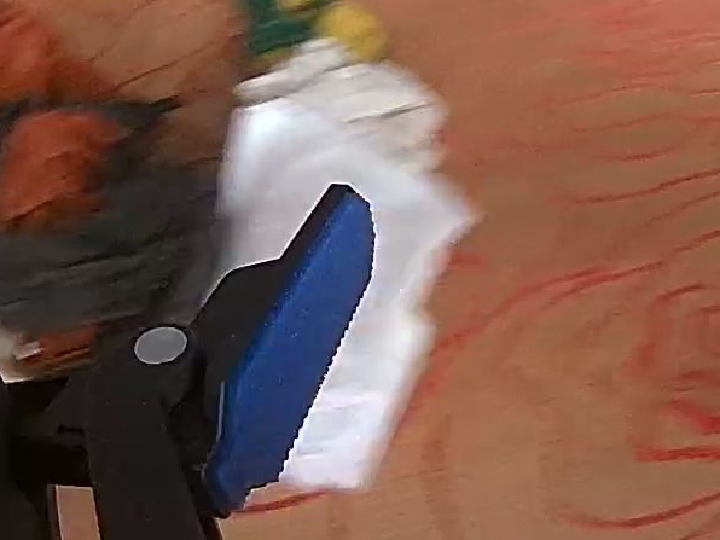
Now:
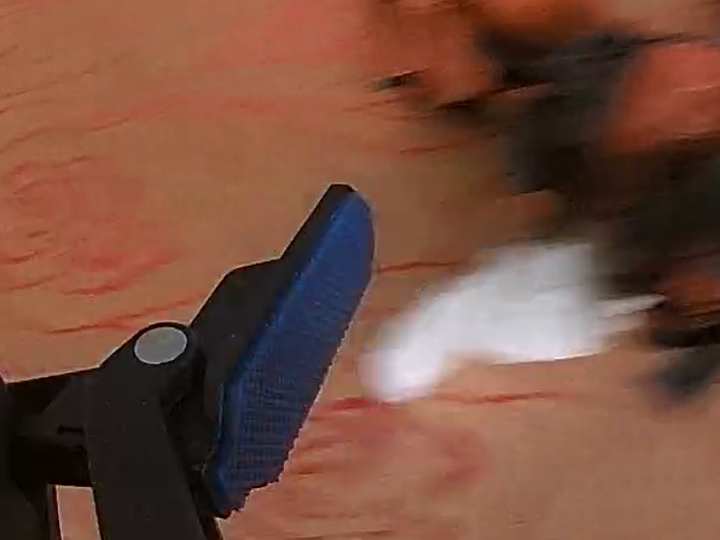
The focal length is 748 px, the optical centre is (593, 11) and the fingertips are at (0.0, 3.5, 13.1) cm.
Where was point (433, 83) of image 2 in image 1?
out of view
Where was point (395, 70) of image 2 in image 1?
out of view
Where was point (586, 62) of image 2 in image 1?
out of view
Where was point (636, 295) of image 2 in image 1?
[25, 344]
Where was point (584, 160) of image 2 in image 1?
out of view
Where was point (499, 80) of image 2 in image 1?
out of view
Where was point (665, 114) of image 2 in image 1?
[27, 183]
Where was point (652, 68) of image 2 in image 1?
[20, 141]
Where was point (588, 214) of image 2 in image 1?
out of view
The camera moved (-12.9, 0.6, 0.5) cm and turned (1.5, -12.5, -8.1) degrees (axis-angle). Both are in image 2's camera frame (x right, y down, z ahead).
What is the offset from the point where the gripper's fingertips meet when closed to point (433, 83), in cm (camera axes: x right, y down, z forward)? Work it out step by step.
Match in image 1: out of view, so can't triangulate
Depth by eye ~ 21.2 cm
Right of the camera = (x - centre x) * depth / focal length = (433 - 593) * 21.2 / 748 = -4.5 cm
Down from the camera = (y - centre y) * depth / focal length = (83 - 11) * 21.2 / 748 = 2.0 cm
Offset = (right, down, depth) - fingertips = (-4.5, 2.0, 21.2) - (0.0, 3.5, 13.1) = (-4.5, -1.5, 8.1) cm
Between the fingers? no
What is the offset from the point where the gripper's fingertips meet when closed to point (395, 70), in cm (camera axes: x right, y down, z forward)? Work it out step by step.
Match in image 1: out of view, so can't triangulate
Depth by eye ~ 22.1 cm
Right of the camera ~ -6.0 cm
Down from the camera ~ 1.8 cm
Offset = (right, down, depth) - fingertips = (-6.0, 1.8, 22.1) - (0.0, 3.5, 13.1) = (-6.0, -1.7, 9.0) cm
Between the fingers? no
